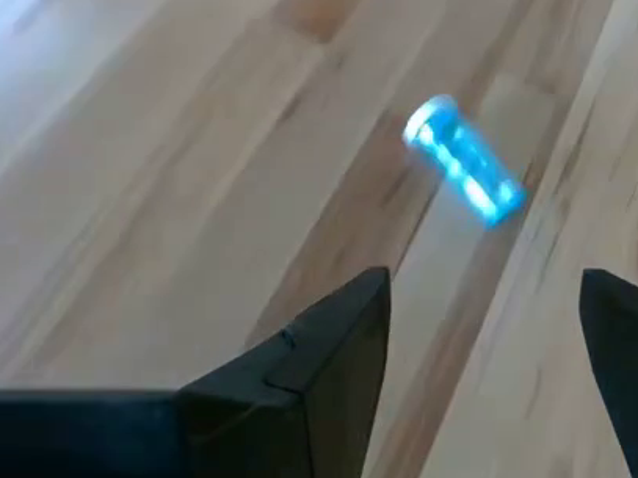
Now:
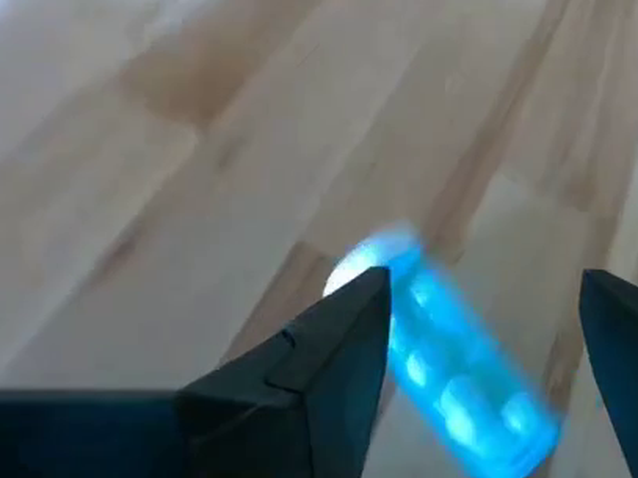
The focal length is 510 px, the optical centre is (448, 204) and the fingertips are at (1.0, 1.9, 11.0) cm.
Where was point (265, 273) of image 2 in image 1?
[367, 127]
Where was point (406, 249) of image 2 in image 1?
[448, 109]
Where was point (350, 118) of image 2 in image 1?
[412, 38]
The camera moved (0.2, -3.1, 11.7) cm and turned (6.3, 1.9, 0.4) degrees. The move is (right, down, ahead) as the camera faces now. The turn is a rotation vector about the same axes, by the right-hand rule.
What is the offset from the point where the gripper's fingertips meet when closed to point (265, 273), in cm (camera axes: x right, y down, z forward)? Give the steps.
Match in image 1: (367, 127)
Lens distortion: small
Corrected for the turn = (367, 127) rotated by (-6.3, -1.9, -0.4) degrees = (350, 184)
Disparity in y = 184 - 273 = -89 px
Pixels from centre = 184 - 204 = -20 px
Depth = (focal length * move down - pixels from centre * move ahead) / disparity = (510 * (-3.1) - (-20) * 11.7) / (-89) = (-1581 - (-234)) / (-89) = -1347 / (-89) = 15.1 cm
Right of the camera = (x - centre x) * depth / focal length = (265 - 448) * 15.1 / 510 = -5.4 cm
Down from the camera = (y - centre y) * depth / focal length = (273 - 204) * 15.1 / 510 = 2.0 cm
From the fingertips = (right, down, depth) - fingertips = (-5.4, 2.0, 15.1) - (1.0, 1.9, 11.0) = (-6.4, 0.1, 4.1) cm
Would closing now pinch that exact spot? no
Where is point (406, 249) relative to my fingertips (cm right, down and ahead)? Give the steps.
Match in image 1: (448, 109)
Lens distortion: small
Corrected for the turn = (448, 109) rotated by (-6.3, -1.9, -0.4) degrees = (431, 166)
Disparity in y = 166 - 249 = -83 px
Pixels from centre = 166 - 204 = -38 px
Depth = (focal length * move down - pixels from centre * move ahead) / disparity = (510 * (-3.1) - (-38) * 11.7) / (-83) = (-1581 - (-444.6)) / (-83) = -1136.4 / (-83) = 13.7 cm
Right of the camera = (x - centre x) * depth / focal length = (406 - 448) * 13.7 / 510 = -1.1 cm
Down from the camera = (y - centre y) * depth / focal length = (249 - 204) * 13.7 / 510 = 1.2 cm
From the fingertips = (right, down, depth) - fingertips = (-1.1, 1.2, 13.7) - (1.0, 1.9, 11.0) = (-2.1, -0.7, 2.7) cm
Would closing now pinch that exact spot? no
